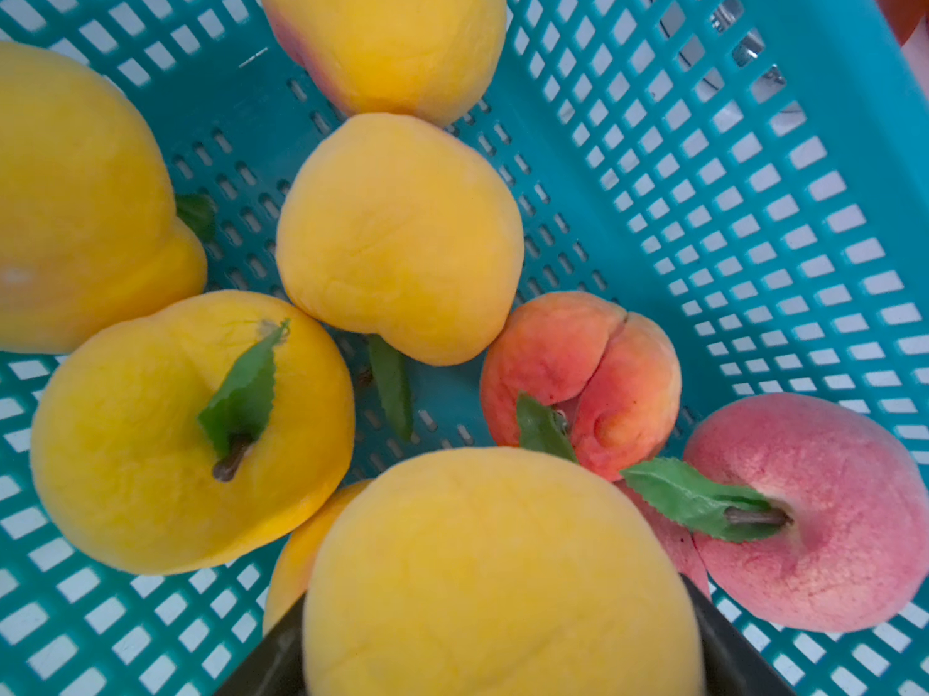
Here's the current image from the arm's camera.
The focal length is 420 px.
A gripper closing on the yellow peach at pixel (399, 238) needs an opening of about 6.8 cm.
The distance between the lens and the yellow peach at pixel (399, 238) is 11.1 cm.
